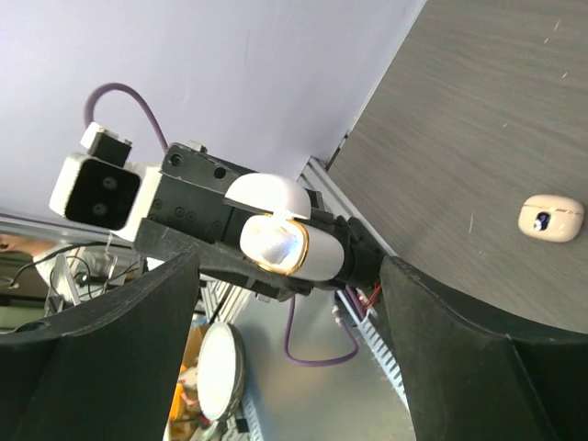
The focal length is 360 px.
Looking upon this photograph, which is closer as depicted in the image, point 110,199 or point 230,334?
point 110,199

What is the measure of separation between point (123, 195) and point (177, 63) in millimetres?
418

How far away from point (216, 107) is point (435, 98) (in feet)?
1.19

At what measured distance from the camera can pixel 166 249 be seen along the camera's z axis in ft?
0.70

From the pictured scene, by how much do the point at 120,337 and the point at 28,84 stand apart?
0.60m

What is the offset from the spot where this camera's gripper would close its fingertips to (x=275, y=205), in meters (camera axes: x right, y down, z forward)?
(-0.006, -0.024, 0.007)

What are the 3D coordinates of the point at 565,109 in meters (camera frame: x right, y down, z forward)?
(0.285, -0.116, 0.375)

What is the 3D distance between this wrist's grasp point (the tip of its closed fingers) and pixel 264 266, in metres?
0.01

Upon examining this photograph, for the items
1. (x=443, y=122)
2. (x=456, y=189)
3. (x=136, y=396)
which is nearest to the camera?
(x=136, y=396)

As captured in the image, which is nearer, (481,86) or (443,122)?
(481,86)

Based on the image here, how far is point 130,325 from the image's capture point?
0.09m

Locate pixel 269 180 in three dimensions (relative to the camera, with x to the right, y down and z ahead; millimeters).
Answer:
(-11, -17, 159)

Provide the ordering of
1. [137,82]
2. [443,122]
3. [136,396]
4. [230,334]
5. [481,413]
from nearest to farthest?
[481,413] < [136,396] < [443,122] < [137,82] < [230,334]

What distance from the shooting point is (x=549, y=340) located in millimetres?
56

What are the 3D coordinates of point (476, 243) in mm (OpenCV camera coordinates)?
(216, 28, 426)

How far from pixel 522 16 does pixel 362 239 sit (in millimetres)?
356

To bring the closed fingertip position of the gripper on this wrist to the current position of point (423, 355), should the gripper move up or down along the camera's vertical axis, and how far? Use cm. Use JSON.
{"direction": "down", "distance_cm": 2.1}

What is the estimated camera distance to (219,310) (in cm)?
96.4

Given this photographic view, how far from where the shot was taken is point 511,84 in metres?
0.43

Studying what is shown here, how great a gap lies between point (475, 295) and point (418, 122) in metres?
0.27

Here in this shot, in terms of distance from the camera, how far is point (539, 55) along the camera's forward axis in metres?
0.41

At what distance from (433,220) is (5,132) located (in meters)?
0.65

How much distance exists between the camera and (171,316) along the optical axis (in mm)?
117

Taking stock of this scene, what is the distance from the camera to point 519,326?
73 mm

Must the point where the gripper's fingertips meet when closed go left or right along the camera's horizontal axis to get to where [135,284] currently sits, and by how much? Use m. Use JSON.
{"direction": "left", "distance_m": 0.044}

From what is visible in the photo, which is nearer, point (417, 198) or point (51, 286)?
point (417, 198)

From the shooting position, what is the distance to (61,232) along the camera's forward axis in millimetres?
671
